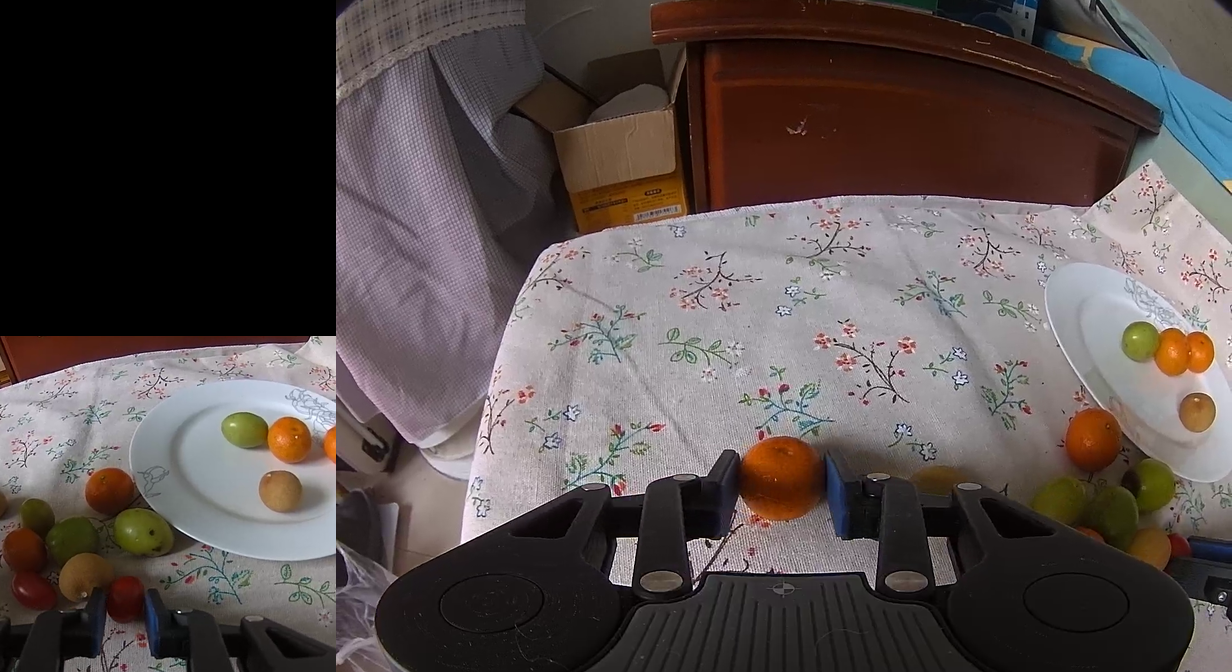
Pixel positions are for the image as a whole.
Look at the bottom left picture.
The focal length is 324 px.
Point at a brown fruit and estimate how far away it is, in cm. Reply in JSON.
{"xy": [279, 490], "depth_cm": 17.8}
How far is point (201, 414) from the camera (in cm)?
27.2
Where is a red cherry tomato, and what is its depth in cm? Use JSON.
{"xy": [125, 597], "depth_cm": 15.3}
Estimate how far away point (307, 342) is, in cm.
31.3
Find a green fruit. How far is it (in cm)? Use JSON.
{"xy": [244, 429], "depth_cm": 22.3}
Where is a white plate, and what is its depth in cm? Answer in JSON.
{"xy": [215, 506], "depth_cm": 20.5}
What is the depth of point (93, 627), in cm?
9.6
